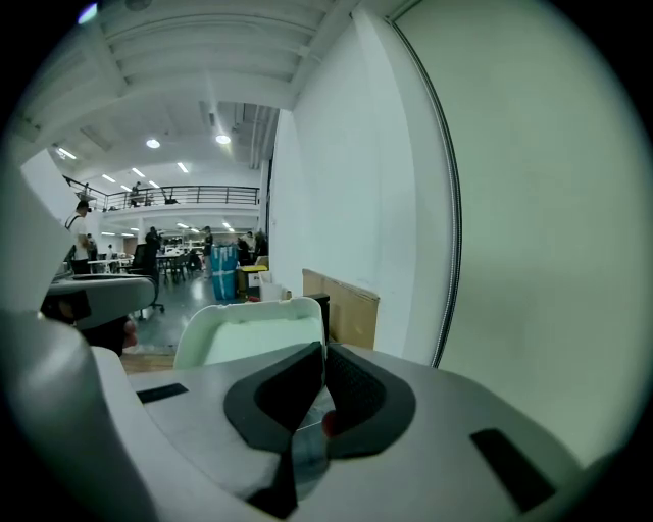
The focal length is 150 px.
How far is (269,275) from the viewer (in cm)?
236.5

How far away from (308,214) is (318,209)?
14.7 cm

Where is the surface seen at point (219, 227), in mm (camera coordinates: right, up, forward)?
(-4332, 1344, 5386)

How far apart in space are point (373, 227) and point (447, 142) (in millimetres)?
380

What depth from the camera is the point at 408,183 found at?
0.910ft

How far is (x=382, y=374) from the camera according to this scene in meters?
0.070

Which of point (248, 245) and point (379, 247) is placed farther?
point (248, 245)

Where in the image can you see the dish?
(245, 328)

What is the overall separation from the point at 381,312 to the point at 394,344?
0.083 m

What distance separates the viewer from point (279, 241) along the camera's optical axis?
5.888 ft

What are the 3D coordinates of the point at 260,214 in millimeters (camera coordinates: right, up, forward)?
(-2572, 1799, 5518)

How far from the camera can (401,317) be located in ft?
1.005

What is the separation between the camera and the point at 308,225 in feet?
2.854

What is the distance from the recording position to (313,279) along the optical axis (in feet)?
2.480

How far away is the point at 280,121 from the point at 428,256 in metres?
3.360

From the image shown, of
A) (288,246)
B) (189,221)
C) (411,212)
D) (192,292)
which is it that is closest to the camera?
(411,212)

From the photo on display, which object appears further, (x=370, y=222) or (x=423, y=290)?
(x=370, y=222)

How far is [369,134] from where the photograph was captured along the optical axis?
37.7 cm
